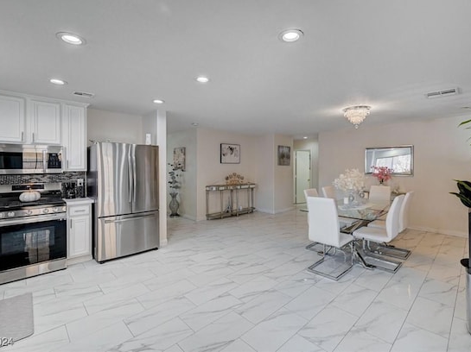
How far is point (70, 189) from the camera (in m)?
3.869
